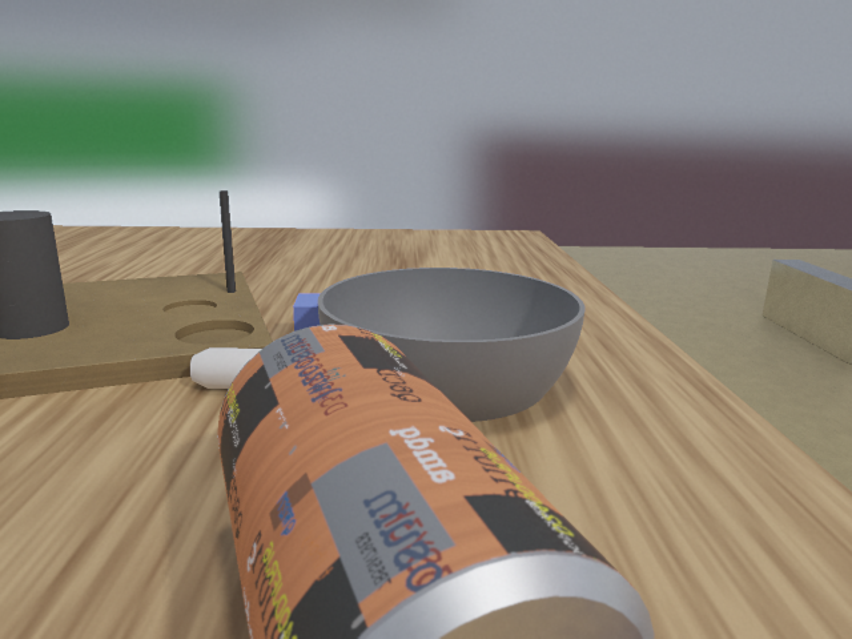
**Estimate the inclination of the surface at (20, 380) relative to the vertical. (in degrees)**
1

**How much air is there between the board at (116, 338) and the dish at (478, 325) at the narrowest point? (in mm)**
32

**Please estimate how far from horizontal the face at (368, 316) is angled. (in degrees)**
70

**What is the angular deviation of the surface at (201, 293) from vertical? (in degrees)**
89

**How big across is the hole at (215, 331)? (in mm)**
41

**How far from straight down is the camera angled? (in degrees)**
72

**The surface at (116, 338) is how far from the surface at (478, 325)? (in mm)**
197

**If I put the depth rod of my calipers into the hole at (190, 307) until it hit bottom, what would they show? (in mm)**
3

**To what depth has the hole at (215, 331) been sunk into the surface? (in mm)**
6

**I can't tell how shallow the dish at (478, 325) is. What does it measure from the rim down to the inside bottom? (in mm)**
40

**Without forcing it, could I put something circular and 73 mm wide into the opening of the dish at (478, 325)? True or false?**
True.

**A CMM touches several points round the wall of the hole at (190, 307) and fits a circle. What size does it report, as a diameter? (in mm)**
31

